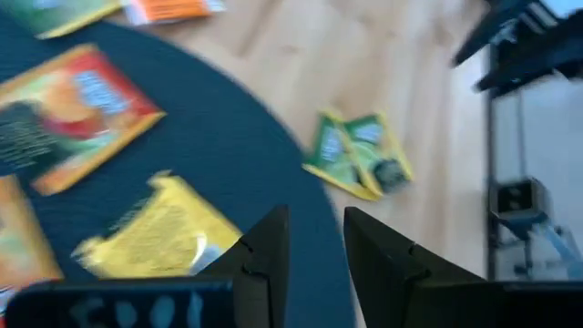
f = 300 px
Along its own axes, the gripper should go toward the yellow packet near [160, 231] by 9.1 cm left and 4.2 cm down.
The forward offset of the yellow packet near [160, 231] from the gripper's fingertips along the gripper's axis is 5.7 cm.
